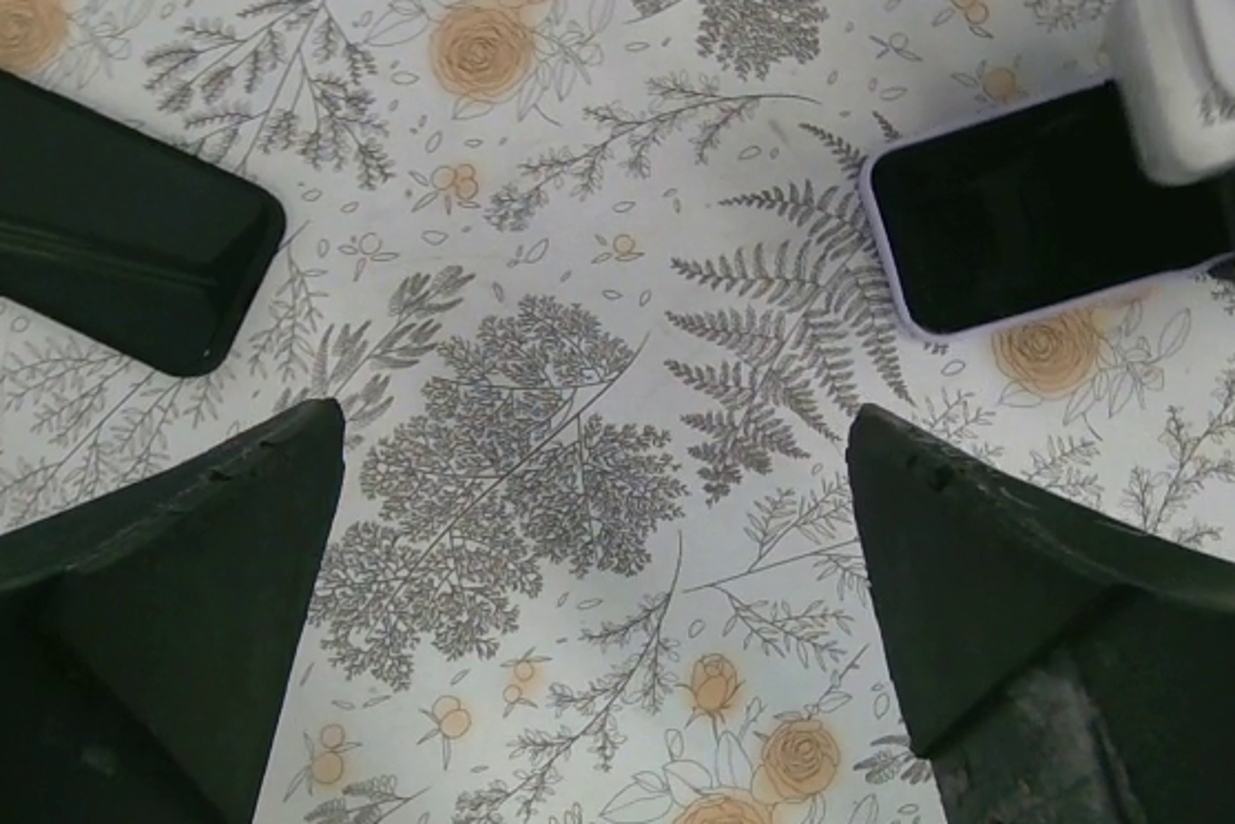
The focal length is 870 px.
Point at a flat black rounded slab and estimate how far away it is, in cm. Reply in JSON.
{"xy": [78, 207], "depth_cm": 31.5}
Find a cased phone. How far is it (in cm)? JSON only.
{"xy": [1008, 220], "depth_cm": 30.8}
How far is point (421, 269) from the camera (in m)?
0.322
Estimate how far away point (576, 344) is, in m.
0.318
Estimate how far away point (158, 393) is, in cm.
31.8
